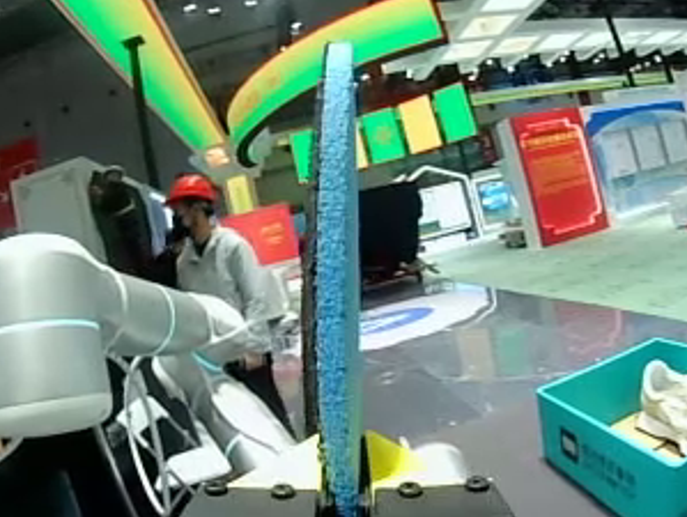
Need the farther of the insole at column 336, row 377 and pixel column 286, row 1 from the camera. Between the insole at column 336, row 377 and pixel column 286, row 1, the greater distance from the camera belongs to pixel column 286, row 1.
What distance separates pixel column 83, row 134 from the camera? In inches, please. Pixel column 83, row 134 lies at roughly 272.2 in from the camera.
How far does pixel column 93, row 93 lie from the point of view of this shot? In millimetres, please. From where the picture was taken, pixel column 93, row 93 is about 6978 mm away.
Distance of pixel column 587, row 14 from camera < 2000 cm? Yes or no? Yes
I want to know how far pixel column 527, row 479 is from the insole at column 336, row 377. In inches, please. The distance of pixel column 527, row 479 from the insole at column 336, row 377 is about 31.6 in.
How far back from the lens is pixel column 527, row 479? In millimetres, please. From the viewpoint of this photo, pixel column 527, row 479 is 741 mm away.
